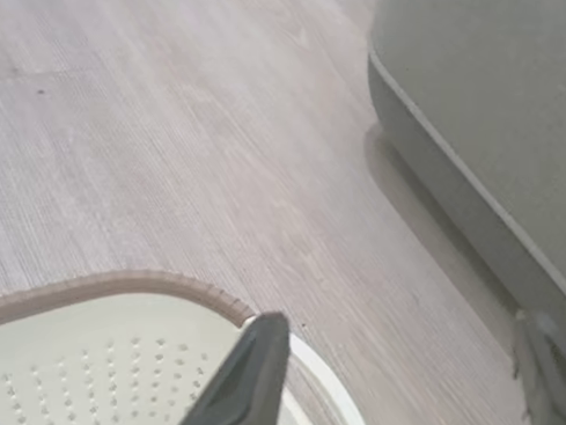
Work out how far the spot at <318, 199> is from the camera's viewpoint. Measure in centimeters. 60.4 cm
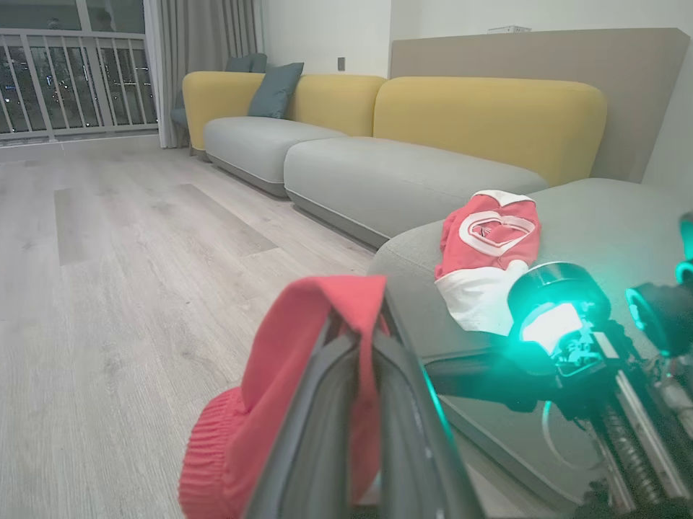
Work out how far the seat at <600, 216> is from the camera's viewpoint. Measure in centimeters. 79.3 cm
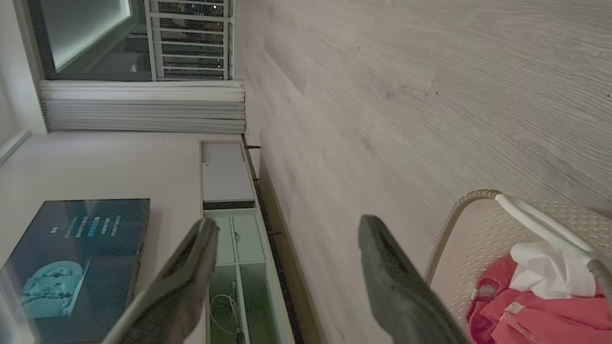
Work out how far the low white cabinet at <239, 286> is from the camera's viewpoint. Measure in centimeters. 163.0 cm
